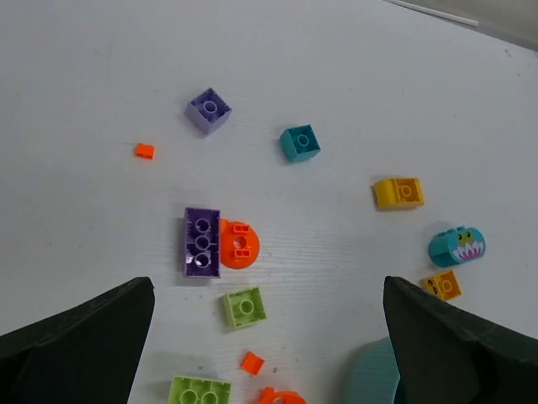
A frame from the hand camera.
Suppose a hand presses on the camera-view left side of the lime green brick seen at <197, 399> and shoves it sideways; will the lime green brick seen at <197, 399> go toward the gripper or away from the gripper? Answer: toward the gripper
Which of the purple brick seen at <208, 111> or the lime green brick seen at <197, 399> leaves more empty space between itself and the top of the image? Answer: the lime green brick
